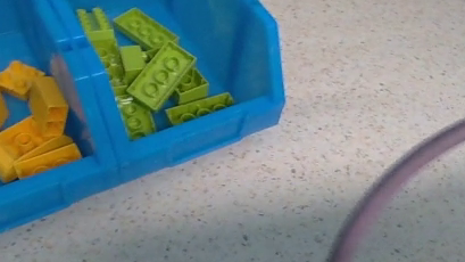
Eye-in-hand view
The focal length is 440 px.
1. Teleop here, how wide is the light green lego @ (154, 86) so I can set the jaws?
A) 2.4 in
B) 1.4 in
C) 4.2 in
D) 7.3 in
B
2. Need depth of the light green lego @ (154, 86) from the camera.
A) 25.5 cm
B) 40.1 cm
B
